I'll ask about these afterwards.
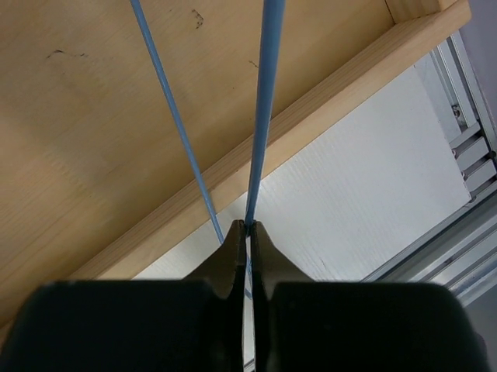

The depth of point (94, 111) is 20.4 cm.
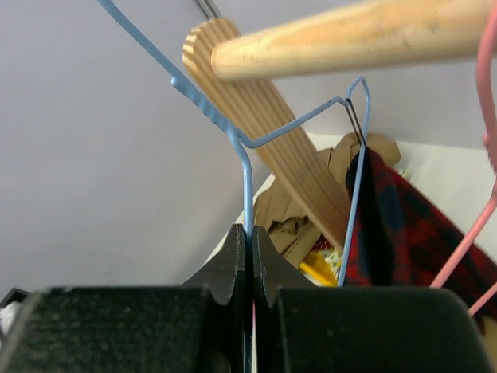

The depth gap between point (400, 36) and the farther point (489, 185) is 51.0 cm.
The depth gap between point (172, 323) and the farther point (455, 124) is 63.3 cm.
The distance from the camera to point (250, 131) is 24.7 cm.
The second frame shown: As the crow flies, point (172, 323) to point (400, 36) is 11.5 cm.
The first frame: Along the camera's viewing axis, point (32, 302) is 3.3 cm out.
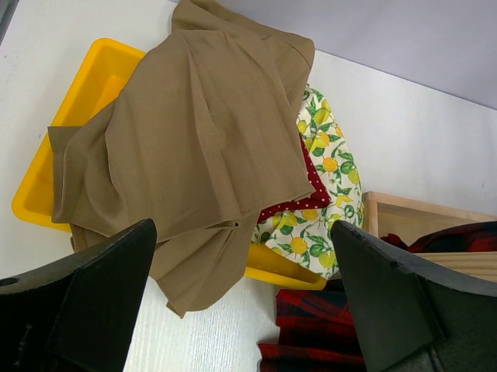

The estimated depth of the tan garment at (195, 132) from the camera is 30.1 cm.
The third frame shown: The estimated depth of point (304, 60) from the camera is 42.9 cm.
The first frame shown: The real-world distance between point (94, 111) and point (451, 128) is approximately 31.5 cm.
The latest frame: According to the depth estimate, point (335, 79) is 57.5 cm from the camera.
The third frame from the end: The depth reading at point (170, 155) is 22.3 cm.
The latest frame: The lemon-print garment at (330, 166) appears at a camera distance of 44.2 cm.
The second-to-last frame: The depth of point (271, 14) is 73.0 cm.
